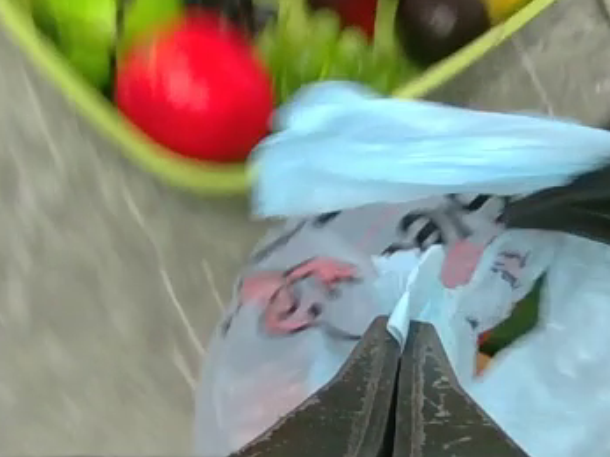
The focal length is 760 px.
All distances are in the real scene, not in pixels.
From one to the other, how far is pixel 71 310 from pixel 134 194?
0.252 feet

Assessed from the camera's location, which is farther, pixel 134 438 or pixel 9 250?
pixel 9 250

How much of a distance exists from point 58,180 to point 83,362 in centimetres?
11.0

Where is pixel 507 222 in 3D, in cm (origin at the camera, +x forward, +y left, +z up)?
(34.5, -9.5, 0.3)

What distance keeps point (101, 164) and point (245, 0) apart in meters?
0.133

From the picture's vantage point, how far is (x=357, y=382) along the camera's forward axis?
0.107m

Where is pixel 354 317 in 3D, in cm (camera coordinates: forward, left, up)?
(30.6, -2.0, -3.6)

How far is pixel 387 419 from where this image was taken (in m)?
0.094

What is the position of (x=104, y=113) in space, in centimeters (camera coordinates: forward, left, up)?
(40.0, 9.7, 5.7)

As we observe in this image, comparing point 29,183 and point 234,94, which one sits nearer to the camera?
point 234,94

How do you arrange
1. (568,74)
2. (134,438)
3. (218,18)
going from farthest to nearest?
(568,74)
(218,18)
(134,438)

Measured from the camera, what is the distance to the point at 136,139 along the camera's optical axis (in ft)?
1.305

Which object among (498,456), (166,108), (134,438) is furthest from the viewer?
(134,438)

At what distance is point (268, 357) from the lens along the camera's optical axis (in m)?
0.314

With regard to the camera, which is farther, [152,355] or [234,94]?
[152,355]

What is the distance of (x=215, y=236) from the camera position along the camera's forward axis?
0.469 m

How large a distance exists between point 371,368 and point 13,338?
36.2 cm

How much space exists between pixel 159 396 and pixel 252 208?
0.126 m

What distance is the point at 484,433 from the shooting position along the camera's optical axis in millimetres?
87

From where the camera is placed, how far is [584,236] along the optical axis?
33.8cm

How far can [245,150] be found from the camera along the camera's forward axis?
1.343ft

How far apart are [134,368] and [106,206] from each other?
98mm

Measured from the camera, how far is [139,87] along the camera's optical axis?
0.391m
